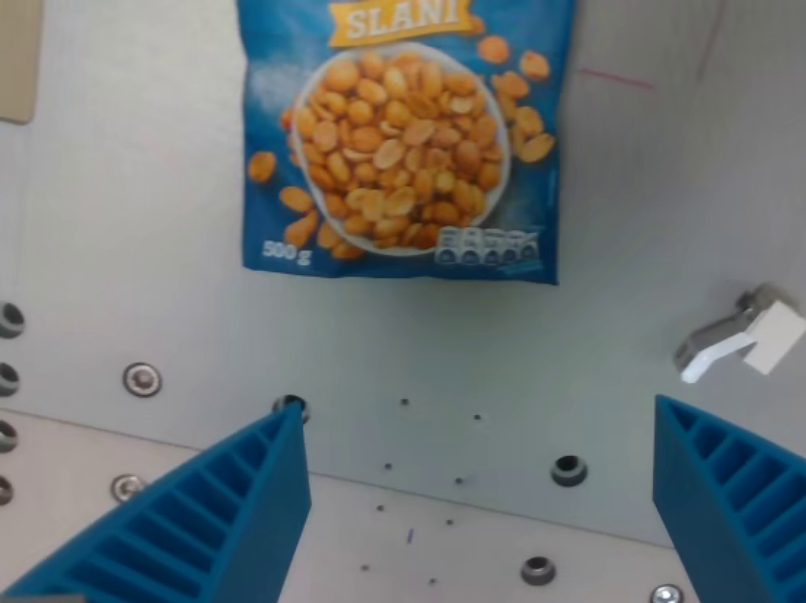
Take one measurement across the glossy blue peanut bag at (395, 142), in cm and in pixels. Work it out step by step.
Real size ≈ 12.7 cm
Opposite edges: (247, 142), (556, 142)
Apparent size = 556 - 247 = 309 px
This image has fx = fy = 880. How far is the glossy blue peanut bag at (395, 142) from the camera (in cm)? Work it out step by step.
Distance = focal length * real size / apparent size = 880 * 12.7 / 309 = 36.2 cm
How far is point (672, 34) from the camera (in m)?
0.365
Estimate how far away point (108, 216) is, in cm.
39.1
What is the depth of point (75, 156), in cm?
38.1
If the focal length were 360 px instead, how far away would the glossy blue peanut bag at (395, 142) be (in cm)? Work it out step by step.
Distance = focal length * real size / apparent size = 360 * 12.7 / 309 = 14.8 cm
